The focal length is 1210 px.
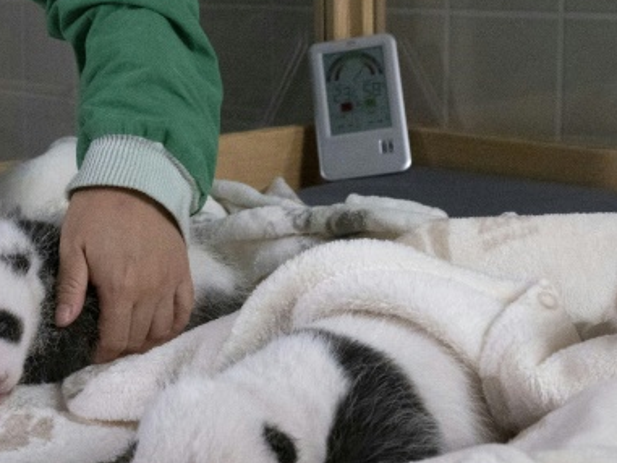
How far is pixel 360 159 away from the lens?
5.44ft

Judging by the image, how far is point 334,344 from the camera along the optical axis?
716 millimetres

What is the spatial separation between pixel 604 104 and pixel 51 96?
71cm

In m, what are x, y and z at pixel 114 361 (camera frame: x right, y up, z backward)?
(-0.14, -0.10, -0.89)

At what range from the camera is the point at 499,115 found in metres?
1.67

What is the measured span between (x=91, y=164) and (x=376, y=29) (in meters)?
0.91

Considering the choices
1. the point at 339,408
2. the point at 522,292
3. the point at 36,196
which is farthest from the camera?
the point at 36,196

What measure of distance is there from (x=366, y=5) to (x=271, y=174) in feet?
0.91

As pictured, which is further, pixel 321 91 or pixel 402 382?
pixel 321 91

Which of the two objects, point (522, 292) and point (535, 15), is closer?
point (522, 292)

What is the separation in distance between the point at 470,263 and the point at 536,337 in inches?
8.3

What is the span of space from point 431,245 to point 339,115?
28.9 inches

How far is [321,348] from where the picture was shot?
708mm

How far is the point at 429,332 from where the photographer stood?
30.1 inches

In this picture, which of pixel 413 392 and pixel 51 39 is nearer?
pixel 413 392

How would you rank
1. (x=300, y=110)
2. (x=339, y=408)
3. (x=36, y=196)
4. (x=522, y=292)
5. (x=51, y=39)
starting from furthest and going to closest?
(x=300, y=110), (x=51, y=39), (x=36, y=196), (x=522, y=292), (x=339, y=408)

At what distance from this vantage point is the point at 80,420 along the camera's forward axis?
804 mm

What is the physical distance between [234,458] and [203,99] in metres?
0.52

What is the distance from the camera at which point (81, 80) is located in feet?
3.47

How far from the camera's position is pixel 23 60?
153 cm

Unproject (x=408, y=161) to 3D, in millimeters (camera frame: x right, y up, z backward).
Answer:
(137, 96, -1664)

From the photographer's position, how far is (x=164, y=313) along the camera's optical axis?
0.91 m

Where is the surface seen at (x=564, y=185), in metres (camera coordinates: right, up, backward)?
(0.31, 0.06, -1.50)
